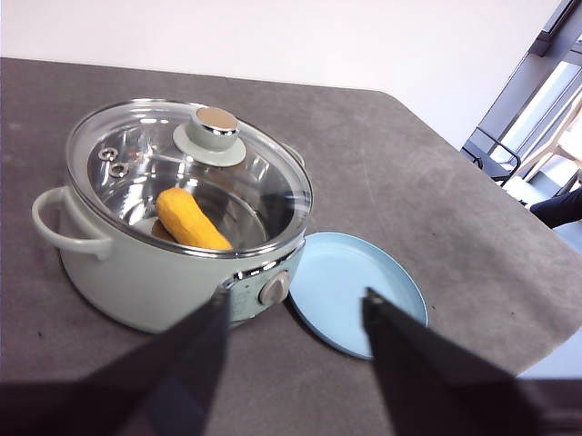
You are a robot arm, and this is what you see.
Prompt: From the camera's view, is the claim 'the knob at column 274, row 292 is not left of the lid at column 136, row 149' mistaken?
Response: no

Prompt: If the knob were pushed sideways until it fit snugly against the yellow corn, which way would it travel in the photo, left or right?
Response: left

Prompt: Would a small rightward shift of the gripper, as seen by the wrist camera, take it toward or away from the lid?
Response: away from

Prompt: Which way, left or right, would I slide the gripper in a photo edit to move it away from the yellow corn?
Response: right

